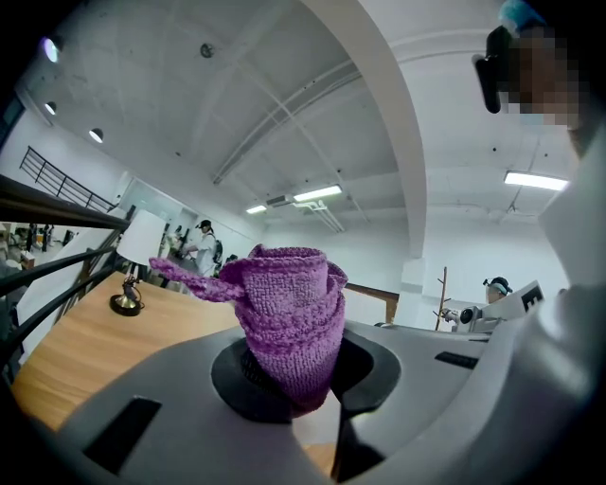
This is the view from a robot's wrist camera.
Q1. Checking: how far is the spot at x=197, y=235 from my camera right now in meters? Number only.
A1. 5.15

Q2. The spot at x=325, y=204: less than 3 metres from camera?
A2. Nope

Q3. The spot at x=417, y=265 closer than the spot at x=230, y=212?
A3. Yep

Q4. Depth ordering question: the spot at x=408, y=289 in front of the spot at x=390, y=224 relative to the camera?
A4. Yep

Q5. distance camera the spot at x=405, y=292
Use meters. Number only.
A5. 2.33

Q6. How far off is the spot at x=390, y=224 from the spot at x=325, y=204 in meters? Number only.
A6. 1.79

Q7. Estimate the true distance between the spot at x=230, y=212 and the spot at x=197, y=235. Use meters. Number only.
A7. 1.69

